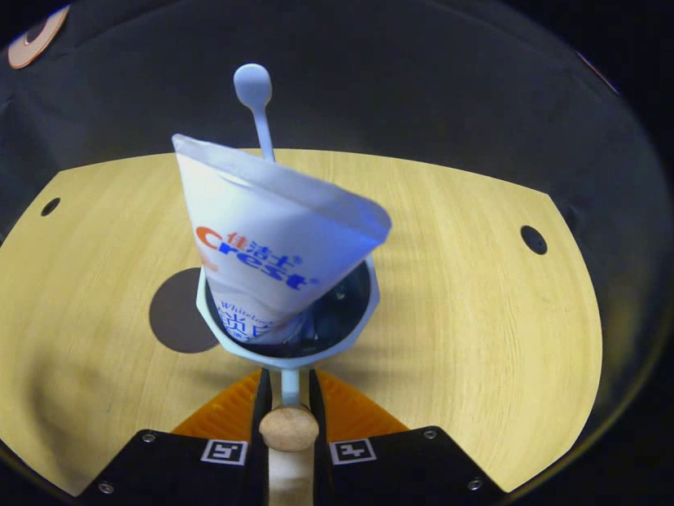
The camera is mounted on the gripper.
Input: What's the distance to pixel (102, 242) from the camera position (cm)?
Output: 20.9 centimeters.
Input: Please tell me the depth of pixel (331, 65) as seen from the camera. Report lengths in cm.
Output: 21.0 centimeters.
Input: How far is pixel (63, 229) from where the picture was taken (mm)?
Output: 213 millimeters.
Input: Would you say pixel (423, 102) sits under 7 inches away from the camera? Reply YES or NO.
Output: NO.
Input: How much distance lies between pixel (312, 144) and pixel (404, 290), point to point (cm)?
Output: 24.6 centimeters.
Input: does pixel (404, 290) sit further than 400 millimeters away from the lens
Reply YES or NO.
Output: NO.
